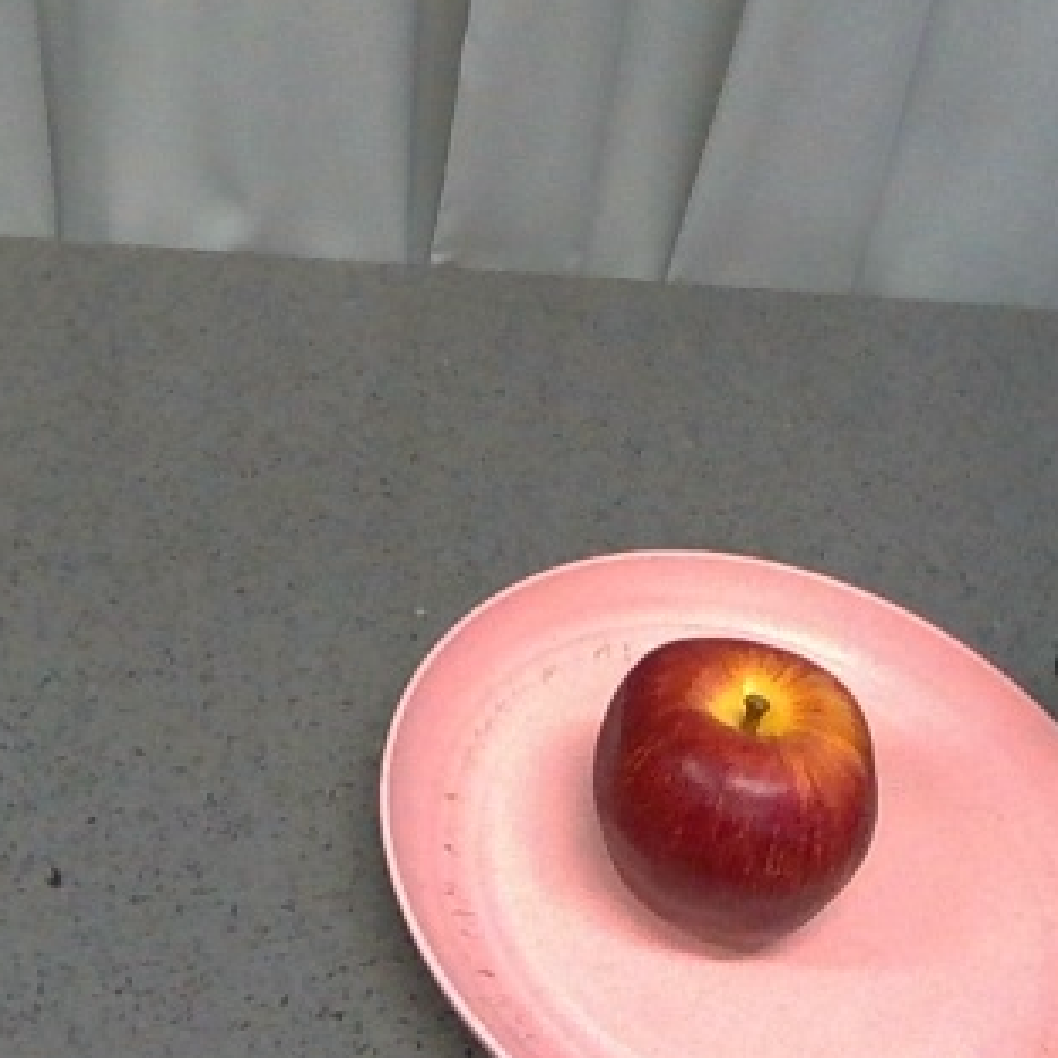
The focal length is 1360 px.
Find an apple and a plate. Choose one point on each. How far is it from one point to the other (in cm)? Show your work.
Apple: at (737, 751), depth ≈ 36.1 cm
Plate: at (961, 1005), depth ≈ 37.6 cm
Difference across the image ≈ 10.2 cm
Depth difference = 37.6 - 36.1 = 1.5 cm
Straight-line distance = √(difference across the image² + depth difference²) = √(10.2² + 1.5²) = 10.3 cm
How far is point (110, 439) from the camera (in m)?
0.586
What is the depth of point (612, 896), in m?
0.400
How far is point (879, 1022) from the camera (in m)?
0.371
